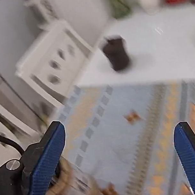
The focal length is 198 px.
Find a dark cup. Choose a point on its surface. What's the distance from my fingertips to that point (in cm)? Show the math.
Where the fingertips would meet: pixel (118, 129), depth ~ 12.9 cm
Dark cup: pixel (117, 52), depth ~ 58.1 cm
Ahead = object depth - fingertip depth = 58.1 - 12.9 = 45.2 cm
Right of the fingertips ~ 0.1 cm
Down from the fingertips ~ -10.1 cm
Distance = sqrt(ahead**2 + right**2 + down**2) = sqrt(45.2**2 + 0.1**2 + (-10.1)**2) = 46.3 cm
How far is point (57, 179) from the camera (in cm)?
28.1
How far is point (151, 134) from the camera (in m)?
0.41
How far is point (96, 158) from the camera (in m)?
0.42
